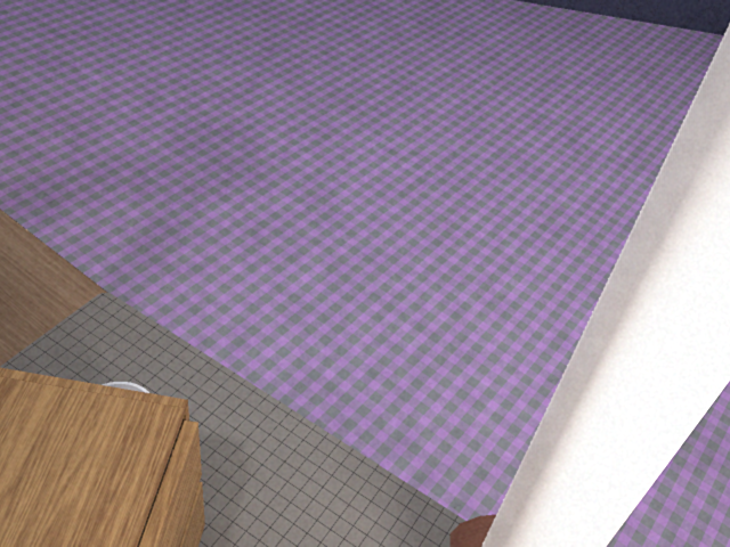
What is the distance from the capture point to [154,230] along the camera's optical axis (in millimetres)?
1948

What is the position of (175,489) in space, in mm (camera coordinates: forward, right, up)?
(578, -143, -164)

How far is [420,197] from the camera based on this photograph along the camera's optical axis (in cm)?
217.1

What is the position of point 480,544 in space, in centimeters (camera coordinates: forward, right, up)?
(62.3, 9.7, -22.6)

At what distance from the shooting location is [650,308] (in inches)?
13.08

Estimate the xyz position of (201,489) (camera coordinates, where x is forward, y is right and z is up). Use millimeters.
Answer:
(693, -148, -197)

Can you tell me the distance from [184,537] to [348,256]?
4.414 feet

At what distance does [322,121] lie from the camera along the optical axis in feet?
7.781

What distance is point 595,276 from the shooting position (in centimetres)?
203.0

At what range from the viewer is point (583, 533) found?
0.462 meters

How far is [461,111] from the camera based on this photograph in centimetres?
251.4

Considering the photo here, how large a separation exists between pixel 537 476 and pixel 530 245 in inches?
65.99

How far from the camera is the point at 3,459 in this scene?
568 mm

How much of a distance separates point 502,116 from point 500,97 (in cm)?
11.9

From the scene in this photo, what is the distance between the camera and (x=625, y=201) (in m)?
2.282

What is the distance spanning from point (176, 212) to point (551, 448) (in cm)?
169.9
